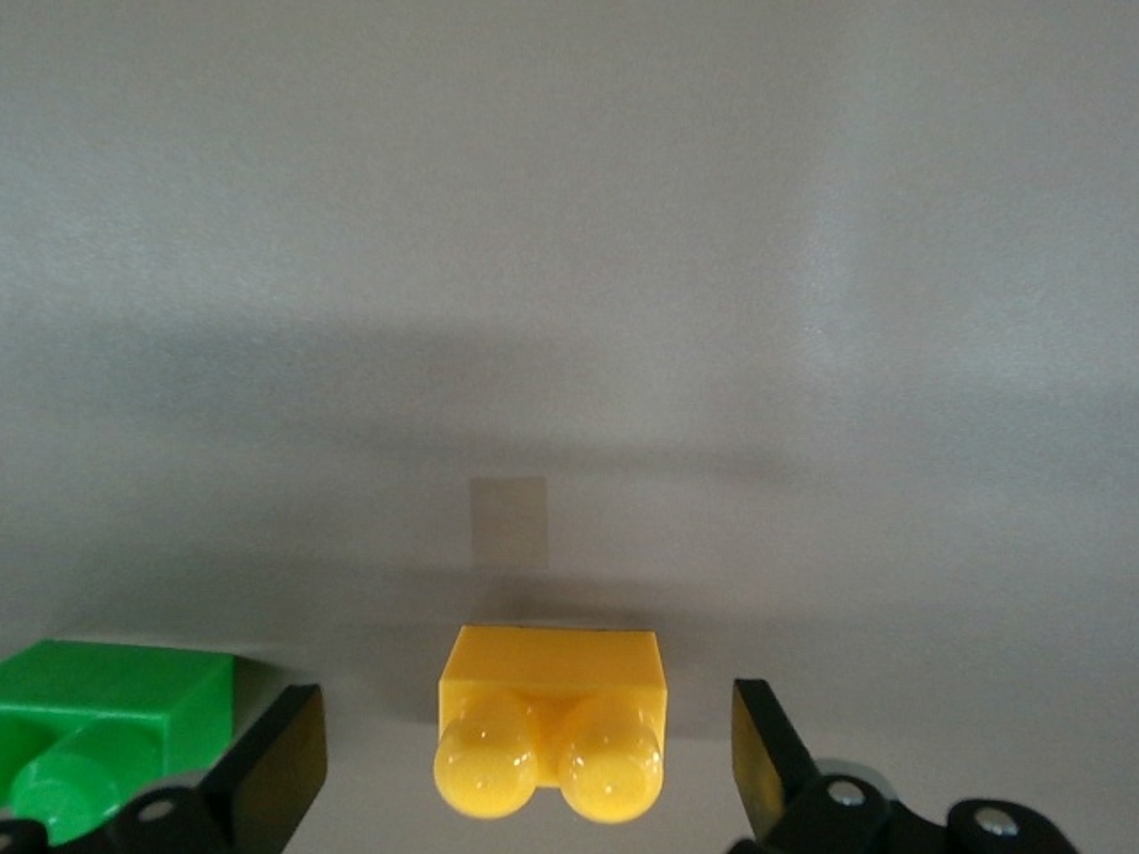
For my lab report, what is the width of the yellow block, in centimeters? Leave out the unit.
6
